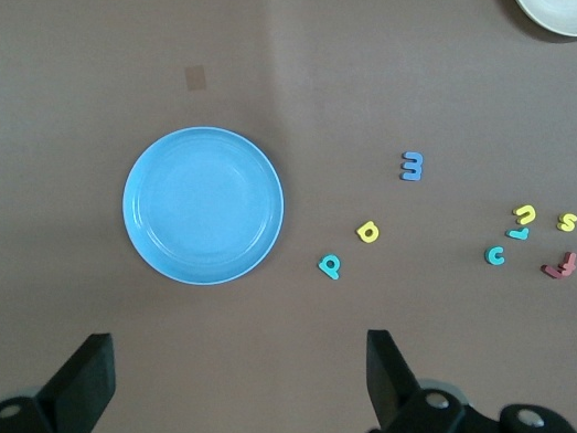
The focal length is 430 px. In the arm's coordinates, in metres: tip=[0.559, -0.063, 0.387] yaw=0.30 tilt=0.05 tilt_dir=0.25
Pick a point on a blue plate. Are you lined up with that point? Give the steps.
Blue plate: pixel (203, 192)
Going straight down, the gripper lands at: (247, 199)
Offset right in the picture ≈ -0.057 m
Offset up in the picture ≈ 0.010 m
Picture right, in the arm's axes = (cos(yaw), sin(yaw)) = (cos(0.30), sin(0.30)) = (0.955, 0.296)
Picture up, in the arm's axes = (-sin(yaw), cos(yaw)) = (-0.296, 0.955)
Move = offset right · picture right + offset up · picture up = -0.057 · (0.955, 0.296) + 0.010 · (-0.296, 0.955) = (-0.057, -0.007) m
Target = tip + move = (0.559, -0.063) + (-0.057, -0.007) = (0.502, -0.070) m
Length of the move = √((-0.057)² + (-0.007)²) = 0.057 m
Lined up (within 0.02 m)? 0.057 ≥ 0.02, so no
